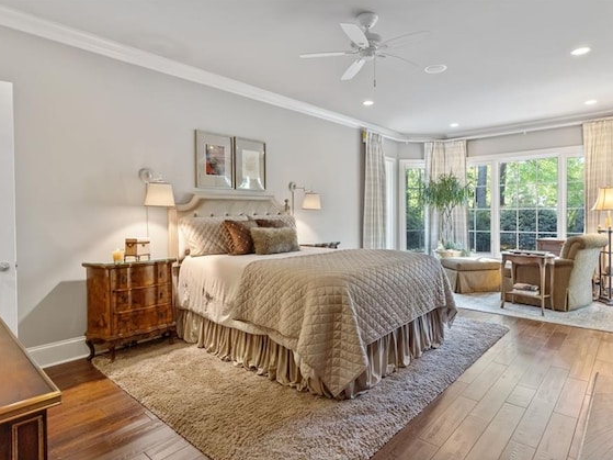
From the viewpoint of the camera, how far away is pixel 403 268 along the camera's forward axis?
297cm

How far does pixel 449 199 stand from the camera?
6.62 meters

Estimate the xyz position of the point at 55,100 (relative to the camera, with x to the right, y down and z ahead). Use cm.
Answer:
(-206, -107, 311)

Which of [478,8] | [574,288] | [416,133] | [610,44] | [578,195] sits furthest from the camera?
[416,133]

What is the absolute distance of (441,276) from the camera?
11.0ft

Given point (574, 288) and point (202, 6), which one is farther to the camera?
point (574, 288)

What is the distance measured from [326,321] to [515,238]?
215 inches

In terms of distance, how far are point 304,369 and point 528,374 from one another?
5.65 ft

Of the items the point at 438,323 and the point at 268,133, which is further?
the point at 268,133

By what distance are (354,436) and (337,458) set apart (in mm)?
205

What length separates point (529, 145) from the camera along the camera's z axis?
6.16 meters

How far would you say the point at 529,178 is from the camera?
20.4 feet

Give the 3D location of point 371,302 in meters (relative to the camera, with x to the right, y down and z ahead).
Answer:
(0.46, 0.51, 2.55)

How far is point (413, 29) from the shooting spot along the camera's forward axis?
118 inches

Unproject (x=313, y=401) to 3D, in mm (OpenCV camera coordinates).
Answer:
(47, 1123, 2397)

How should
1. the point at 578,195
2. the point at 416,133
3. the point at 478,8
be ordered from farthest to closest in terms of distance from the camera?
the point at 416,133 → the point at 578,195 → the point at 478,8

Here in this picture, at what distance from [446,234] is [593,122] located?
292 cm

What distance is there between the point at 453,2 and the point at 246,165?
2762mm

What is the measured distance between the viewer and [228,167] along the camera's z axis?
170 inches

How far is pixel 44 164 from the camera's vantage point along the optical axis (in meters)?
3.06

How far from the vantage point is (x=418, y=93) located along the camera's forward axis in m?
4.64

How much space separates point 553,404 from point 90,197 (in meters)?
3.90

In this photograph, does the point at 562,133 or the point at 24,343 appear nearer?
the point at 24,343
